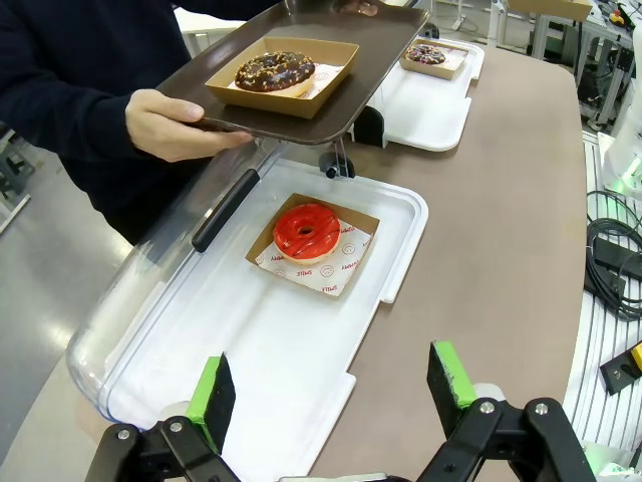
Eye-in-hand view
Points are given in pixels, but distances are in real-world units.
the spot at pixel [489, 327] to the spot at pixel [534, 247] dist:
15.1 centimeters
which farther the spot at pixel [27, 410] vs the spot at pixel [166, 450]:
the spot at pixel [27, 410]
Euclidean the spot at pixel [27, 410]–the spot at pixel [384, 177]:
205.2 centimeters
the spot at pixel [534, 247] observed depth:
46.7 centimeters
